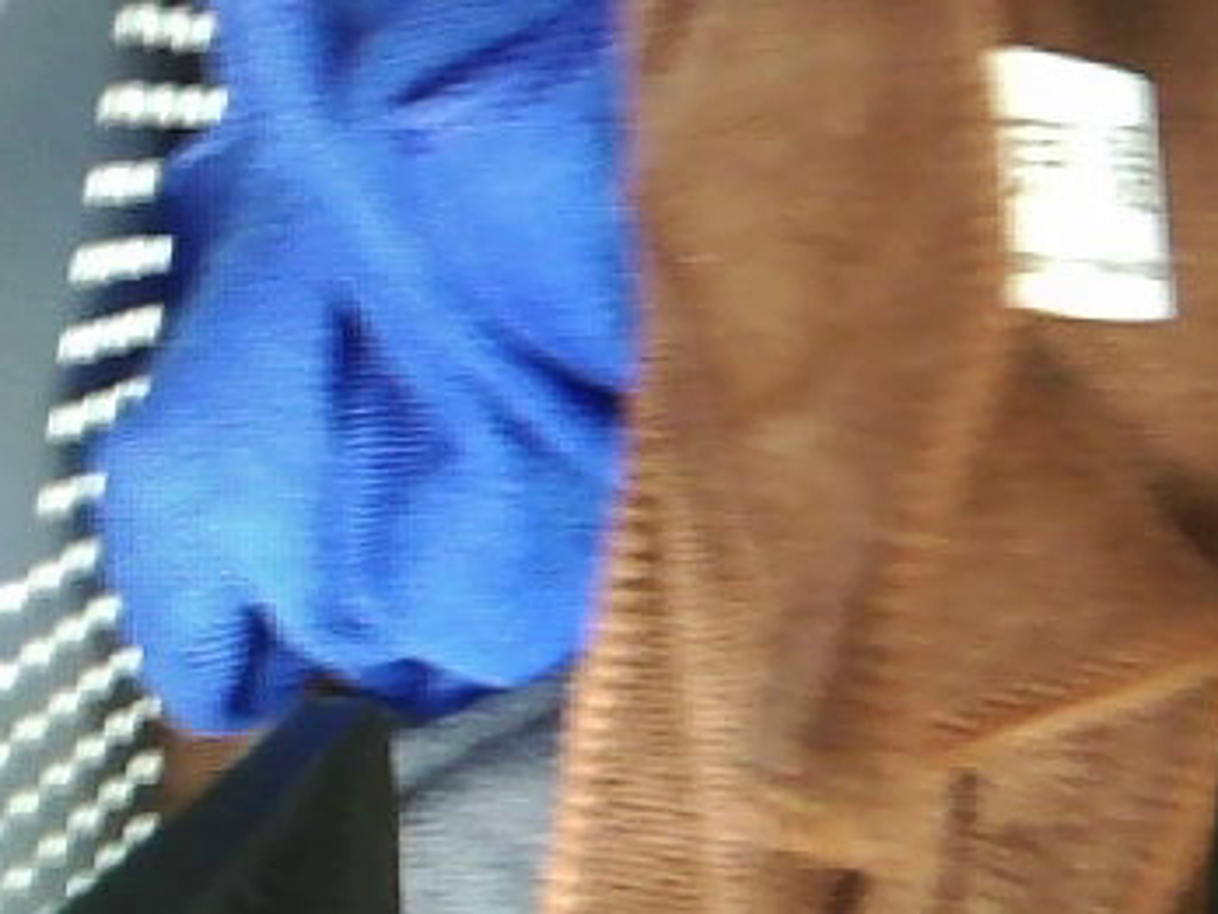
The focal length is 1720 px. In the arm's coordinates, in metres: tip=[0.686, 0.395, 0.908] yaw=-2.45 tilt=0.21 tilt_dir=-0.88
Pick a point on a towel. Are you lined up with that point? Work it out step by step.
Towel: pixel (876, 520)
Going straight down, the gripper lands at: (795, 688)
Offset right in the picture ≈ 0.007 m
Offset up in the picture ≈ 0.013 m
Picture right, in the arm's axes = (cos(yaw), sin(yaw)) = (cos(-2.45), sin(-2.45)) = (-0.770, -0.638)
Picture up, in the arm's axes = (-sin(yaw), cos(yaw)) = (0.638, -0.770)
Move = offset right × picture right + offset up × picture up = 0.007 × (-0.770, -0.638) + 0.013 × (0.638, -0.770) = (0.003, -0.014) m
Target = tip + move = (0.686, 0.395) + (0.003, -0.014) = (0.689, 0.381) m
Length of the move = √(0.003² + (-0.014)²) = 0.014 m
Lined up (within 0.02 m)? 0.014 < 0.02, so yes
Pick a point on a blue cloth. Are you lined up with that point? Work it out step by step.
Blue cloth: pixel (372, 383)
Going straight down, the gripper lands at: (795, 688)
Offset right in the picture ≈ -0.052 m
Offset up in the picture ≈ 0.014 m
Picture right, in the arm's axes = (cos(yaw), sin(yaw)) = (cos(-2.45), sin(-2.45)) = (-0.770, -0.638)
Picture up, in the arm's axes = (-sin(yaw), cos(yaw)) = (0.638, -0.770)
Move = offset right × picture right + offset up × picture up = -0.052 × (-0.770, -0.638) + 0.014 × (0.638, -0.770) = (0.049, 0.022) m
Target = tip + move = (0.686, 0.395) + (0.049, 0.022) = (0.735, 0.417) m
Length of the move = √(0.049² + 0.022²) = 0.054 m
Lined up (within 0.02 m)? 0.054 ≥ 0.02, so no
